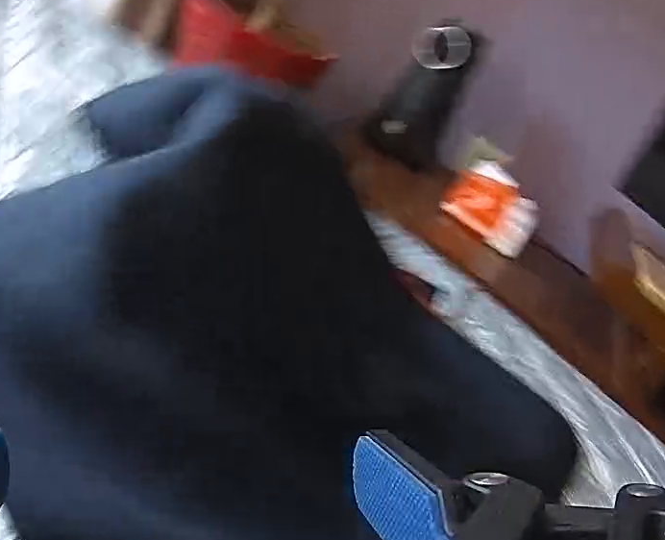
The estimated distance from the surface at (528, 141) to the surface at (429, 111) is 18.3 cm.
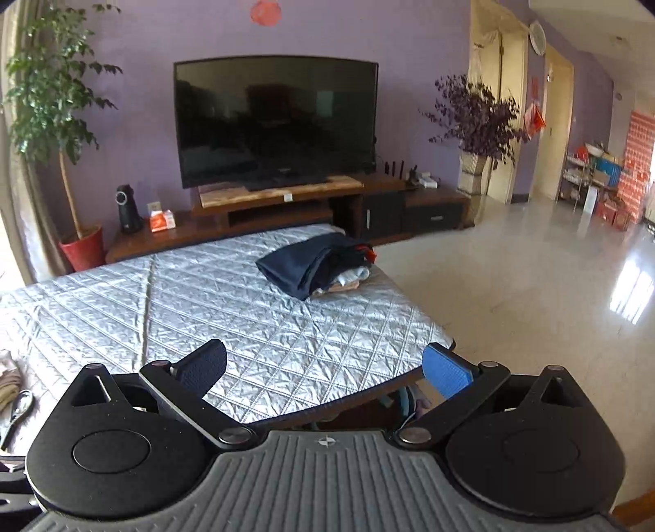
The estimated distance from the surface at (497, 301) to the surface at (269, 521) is 139.9 cm.
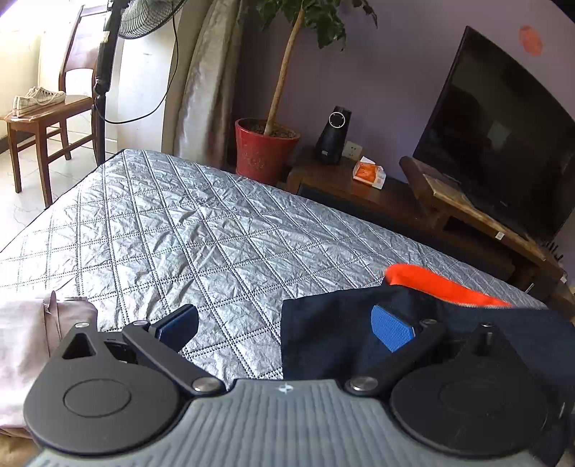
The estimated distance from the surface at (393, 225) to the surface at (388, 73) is 69.4 cm.
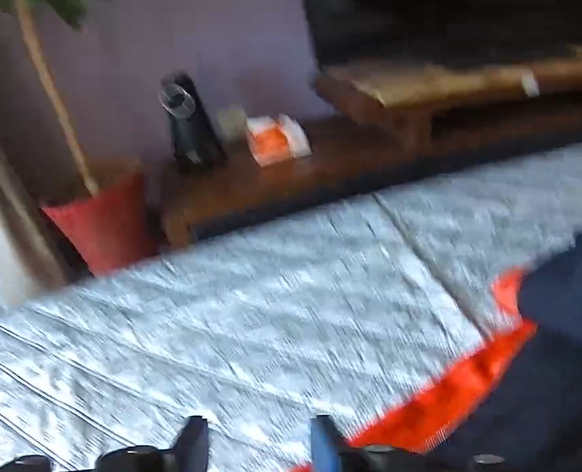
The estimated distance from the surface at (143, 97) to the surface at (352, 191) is 62.4 cm.
